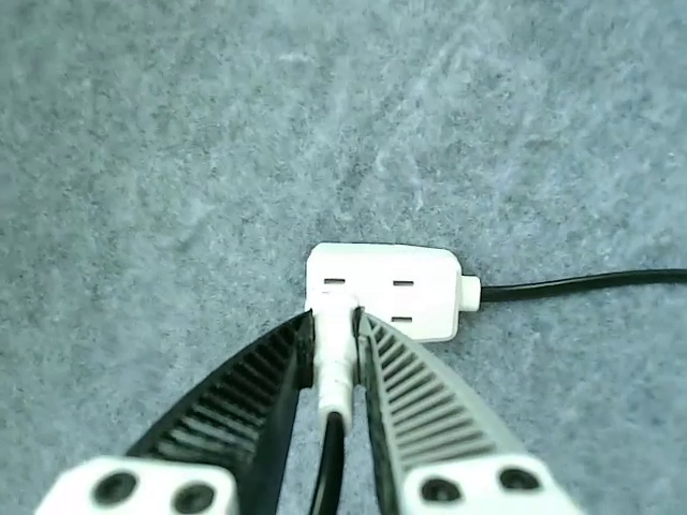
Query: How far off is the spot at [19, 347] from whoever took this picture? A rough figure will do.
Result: Approximately 0.21 m
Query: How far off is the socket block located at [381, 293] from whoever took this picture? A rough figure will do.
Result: Approximately 0.15 m
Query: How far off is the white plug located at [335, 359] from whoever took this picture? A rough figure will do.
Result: Approximately 0.12 m
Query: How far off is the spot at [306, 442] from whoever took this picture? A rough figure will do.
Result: Approximately 0.19 m
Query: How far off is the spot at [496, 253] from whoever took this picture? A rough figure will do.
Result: Approximately 0.16 m
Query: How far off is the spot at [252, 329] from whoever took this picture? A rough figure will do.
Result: Approximately 0.19 m
